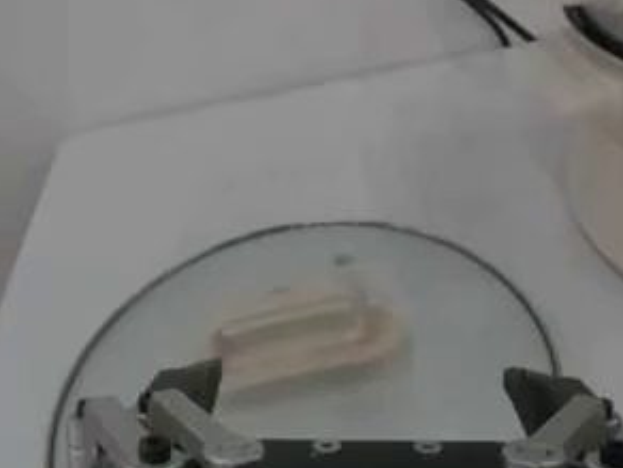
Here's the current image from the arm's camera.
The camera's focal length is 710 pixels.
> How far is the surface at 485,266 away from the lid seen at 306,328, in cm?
13.7 cm
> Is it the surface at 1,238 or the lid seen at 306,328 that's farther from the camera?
The surface at 1,238
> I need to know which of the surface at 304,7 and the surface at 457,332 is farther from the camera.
The surface at 304,7
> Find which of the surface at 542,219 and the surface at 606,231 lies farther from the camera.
The surface at 542,219
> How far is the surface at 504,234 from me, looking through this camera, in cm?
46.0 cm
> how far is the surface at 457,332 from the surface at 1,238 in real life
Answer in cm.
50.0 cm
